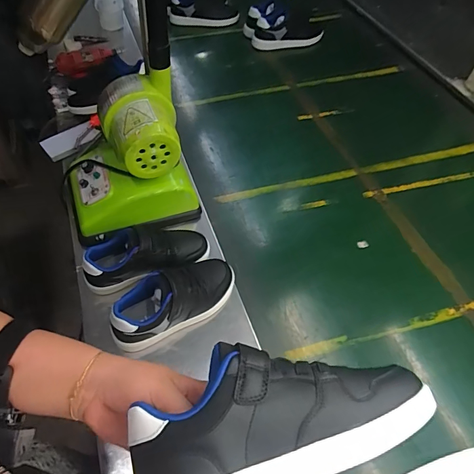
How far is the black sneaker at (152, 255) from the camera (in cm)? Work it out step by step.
Edge pixels: (85, 280), (203, 235)
Actual span across the view: about 21.6 cm
Apparent span = sqrt((203 - 85)^2 + (280 - 235)^2) = 126 px
Focal length: about 380 px
Distance from the camera = focal length * actual span / apparent span = 380 * 21.6 / 126 = 65.1 cm
